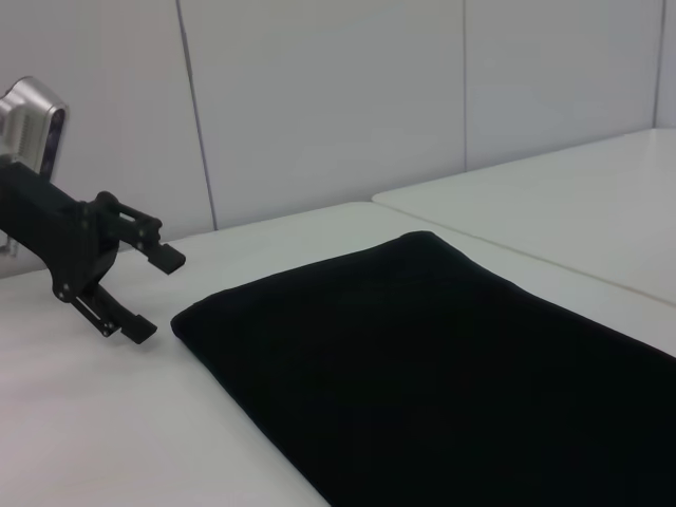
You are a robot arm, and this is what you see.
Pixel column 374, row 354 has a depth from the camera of 17 inches.
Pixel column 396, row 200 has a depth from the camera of 32 inches.
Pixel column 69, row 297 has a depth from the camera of 18 inches.
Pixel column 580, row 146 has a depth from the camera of 40 inches.
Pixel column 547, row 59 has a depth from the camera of 37 inches.
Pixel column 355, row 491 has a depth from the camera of 12 inches.
